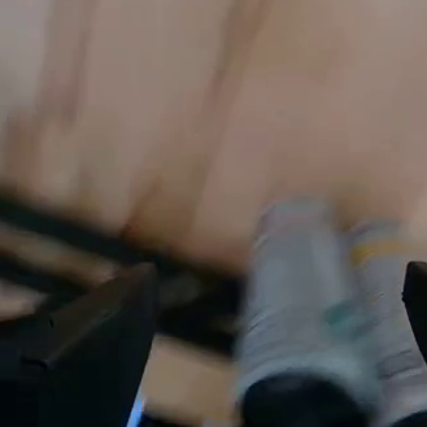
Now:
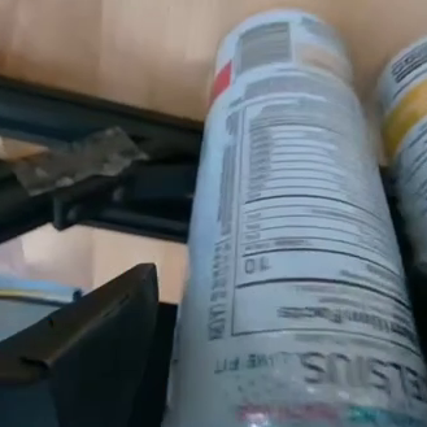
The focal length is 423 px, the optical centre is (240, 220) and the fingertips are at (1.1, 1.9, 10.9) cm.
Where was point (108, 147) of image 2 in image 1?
[183, 284]
